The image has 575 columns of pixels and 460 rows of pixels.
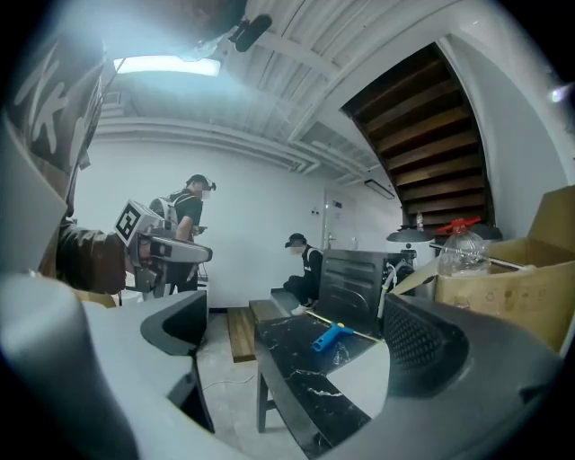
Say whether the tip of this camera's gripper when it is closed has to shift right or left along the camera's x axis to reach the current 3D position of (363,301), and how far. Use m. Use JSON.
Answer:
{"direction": "right", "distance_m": 0.452}

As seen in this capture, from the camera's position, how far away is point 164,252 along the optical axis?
178mm

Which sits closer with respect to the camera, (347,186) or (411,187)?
(411,187)

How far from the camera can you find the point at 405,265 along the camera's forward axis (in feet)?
2.383

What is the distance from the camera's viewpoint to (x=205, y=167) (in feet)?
5.855

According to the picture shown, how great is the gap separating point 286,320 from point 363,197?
371.1cm

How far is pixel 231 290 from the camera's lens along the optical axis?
1.820 metres

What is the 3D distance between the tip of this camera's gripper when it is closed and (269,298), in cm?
226.9

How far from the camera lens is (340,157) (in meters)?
2.026

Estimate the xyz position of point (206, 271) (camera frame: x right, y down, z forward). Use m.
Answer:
(-1.163, 0.615, 1.695)

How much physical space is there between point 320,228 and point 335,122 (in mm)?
1817

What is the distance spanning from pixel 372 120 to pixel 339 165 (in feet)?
3.872

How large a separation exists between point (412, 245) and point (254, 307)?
6.639ft

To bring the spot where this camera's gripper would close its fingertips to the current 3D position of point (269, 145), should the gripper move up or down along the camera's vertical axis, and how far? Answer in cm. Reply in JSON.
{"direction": "up", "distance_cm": 124.9}

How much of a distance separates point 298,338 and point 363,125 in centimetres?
212.9

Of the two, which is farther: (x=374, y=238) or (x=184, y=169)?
(x=374, y=238)

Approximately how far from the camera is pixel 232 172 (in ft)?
6.449

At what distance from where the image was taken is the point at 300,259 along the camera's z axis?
7.826 feet

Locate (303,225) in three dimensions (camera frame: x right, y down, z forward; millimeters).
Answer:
(268, -42, 2458)

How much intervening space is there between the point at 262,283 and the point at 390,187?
4.008 meters

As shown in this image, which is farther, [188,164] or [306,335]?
[188,164]

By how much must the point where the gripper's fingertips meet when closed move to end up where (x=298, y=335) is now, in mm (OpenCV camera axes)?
(40, 298, 268)

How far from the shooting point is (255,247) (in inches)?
80.64

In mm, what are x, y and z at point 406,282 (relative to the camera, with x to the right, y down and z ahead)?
(573, 264, 508)

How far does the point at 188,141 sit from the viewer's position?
1.548m

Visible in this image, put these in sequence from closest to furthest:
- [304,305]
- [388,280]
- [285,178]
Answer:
[388,280]
[304,305]
[285,178]

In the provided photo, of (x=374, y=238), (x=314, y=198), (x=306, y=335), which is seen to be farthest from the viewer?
(x=374, y=238)
